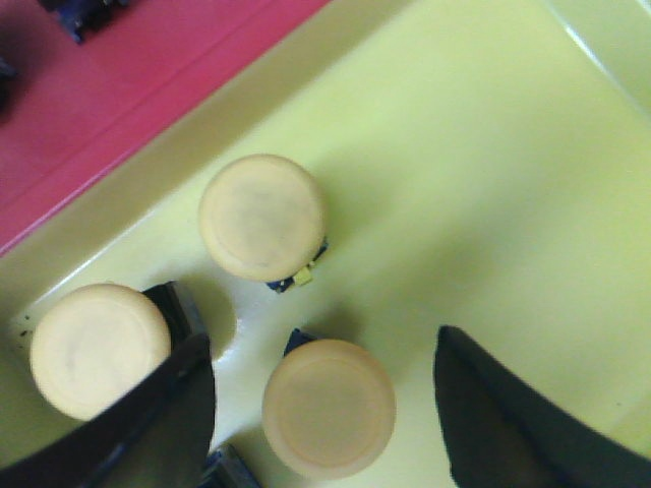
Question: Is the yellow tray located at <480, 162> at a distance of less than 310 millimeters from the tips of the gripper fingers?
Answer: yes

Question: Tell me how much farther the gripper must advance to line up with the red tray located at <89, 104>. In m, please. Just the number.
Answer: 0.134

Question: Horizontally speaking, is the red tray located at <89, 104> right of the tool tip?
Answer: no

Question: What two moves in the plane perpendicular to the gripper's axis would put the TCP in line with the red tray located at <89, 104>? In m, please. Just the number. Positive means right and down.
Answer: -0.109, -0.045

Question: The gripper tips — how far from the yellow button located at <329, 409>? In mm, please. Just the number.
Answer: 32

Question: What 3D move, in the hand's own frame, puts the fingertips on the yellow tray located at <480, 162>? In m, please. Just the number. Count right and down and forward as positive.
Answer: 0.068, -0.021, 0.127

